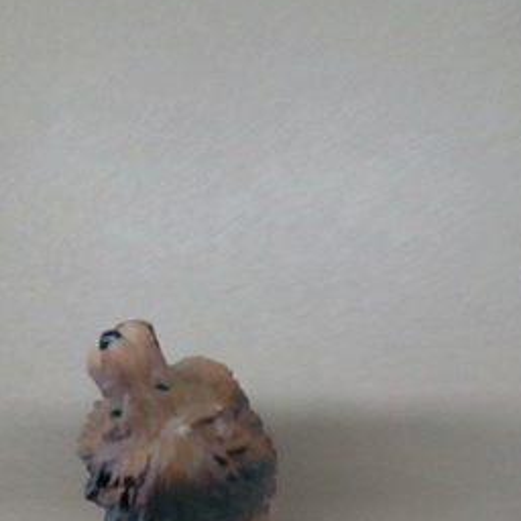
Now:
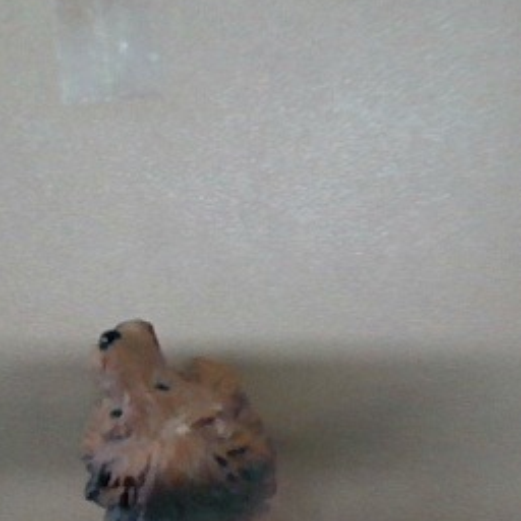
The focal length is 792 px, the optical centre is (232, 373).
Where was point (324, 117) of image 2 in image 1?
[104, 237]
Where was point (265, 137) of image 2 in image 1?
[62, 252]
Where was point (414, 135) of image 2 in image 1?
[169, 250]
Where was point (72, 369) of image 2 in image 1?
out of view
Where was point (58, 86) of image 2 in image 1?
out of view
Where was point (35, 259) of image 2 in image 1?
out of view
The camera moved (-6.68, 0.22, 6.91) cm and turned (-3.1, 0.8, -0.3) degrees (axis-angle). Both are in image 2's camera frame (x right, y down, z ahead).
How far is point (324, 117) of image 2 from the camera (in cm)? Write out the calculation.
Same point in image 1: (104, 237)
Lens distortion: small
Corrected for the turn = (104, 237) rotated by (3.1, -0.8, 0.3) degrees = (92, 191)
Disparity in x = 92 − 324 = -232 px
Pixels from centre = 92 − 232 = -140 px
Depth = (focal length × move right − pixels from centre × move ahead) / disparity = (792 × (-6.68) − (-140) × 6.91) / (-232) = (-5290.56 − (-967.4)) / (-232) = -4323.16 / (-232) = 18.6 cm
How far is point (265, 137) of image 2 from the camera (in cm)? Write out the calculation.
Same point in image 1: (62, 252)
Lens distortion: small
Corrected for the turn = (62, 252) rotated by (3.1, -0.8, 0.3) degrees = (49, 206)
Disparity in x = 49 − 265 = -216 px
Pixels from centre = 49 − 232 = -183 px
Depth = (focal length × move right − pixels from centre × move ahead) / disparity = (792 × (-6.68) − (-183) × 6.91) / (-216) = (-5290.56 − (-1264.53)) / (-216) = -4026.03 / (-216) = 18.6 cm
